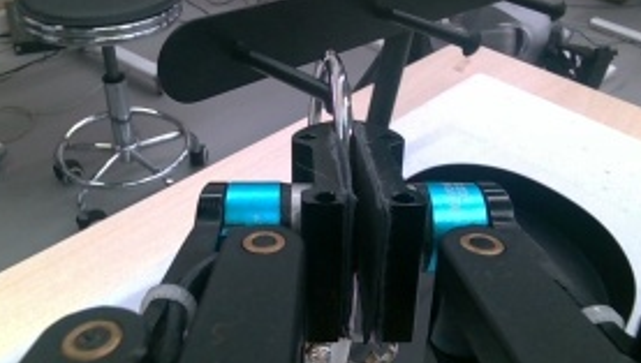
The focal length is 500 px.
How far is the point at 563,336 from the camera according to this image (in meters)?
0.058

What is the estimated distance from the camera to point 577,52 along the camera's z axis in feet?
5.840

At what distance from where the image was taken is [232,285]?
66 millimetres

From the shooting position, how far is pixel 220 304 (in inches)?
2.45

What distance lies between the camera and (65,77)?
1657mm

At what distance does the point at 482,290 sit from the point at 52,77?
187.3cm

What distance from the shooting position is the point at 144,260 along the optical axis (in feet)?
1.059

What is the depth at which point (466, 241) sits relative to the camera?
0.253 ft

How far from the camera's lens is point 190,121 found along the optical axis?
5.029ft

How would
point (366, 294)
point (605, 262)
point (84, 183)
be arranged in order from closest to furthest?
1. point (366, 294)
2. point (605, 262)
3. point (84, 183)

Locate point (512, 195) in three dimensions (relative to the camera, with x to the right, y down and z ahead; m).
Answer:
(0.141, 0.010, 0.376)

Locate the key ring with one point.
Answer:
(334,93)

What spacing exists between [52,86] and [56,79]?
0.046 metres

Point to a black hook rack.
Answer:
(364, 8)

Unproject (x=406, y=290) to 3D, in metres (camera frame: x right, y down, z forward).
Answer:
(0.014, 0.018, 0.086)

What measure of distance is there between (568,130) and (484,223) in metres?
0.453

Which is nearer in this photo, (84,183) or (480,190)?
(480,190)

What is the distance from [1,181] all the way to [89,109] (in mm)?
368

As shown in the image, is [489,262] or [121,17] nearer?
[489,262]
